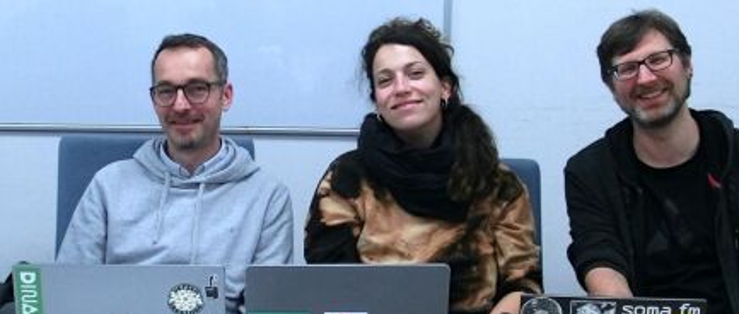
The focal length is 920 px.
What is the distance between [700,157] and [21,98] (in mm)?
1866

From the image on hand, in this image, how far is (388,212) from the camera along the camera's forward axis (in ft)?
6.75

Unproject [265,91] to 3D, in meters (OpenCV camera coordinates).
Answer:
(-0.31, -0.20, 2.75)

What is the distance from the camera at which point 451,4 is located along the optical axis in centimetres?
275

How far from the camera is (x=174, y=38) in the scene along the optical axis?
2090 mm

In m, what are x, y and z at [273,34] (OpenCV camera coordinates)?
(-0.28, -0.36, 2.72)

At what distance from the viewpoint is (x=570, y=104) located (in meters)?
2.85

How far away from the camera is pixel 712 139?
2137mm

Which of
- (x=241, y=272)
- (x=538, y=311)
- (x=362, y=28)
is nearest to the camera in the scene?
(x=538, y=311)

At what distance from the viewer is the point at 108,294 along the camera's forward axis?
1.21 metres

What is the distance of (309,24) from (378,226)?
2.91ft

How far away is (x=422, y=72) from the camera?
206 cm

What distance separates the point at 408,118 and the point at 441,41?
22cm

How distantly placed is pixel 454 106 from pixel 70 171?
3.07ft

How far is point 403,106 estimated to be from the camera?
2.03 m

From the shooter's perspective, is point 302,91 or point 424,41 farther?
point 302,91

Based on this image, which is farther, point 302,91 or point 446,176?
point 302,91

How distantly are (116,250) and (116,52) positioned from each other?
0.86 metres

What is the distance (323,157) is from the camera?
9.22ft

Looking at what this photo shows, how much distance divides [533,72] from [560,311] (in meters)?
1.59

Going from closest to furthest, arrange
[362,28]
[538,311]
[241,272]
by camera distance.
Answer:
1. [538,311]
2. [241,272]
3. [362,28]

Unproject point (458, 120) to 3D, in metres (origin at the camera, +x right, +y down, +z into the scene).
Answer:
(0.20, -0.08, 2.12)

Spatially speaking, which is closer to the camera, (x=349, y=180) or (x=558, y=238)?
(x=349, y=180)
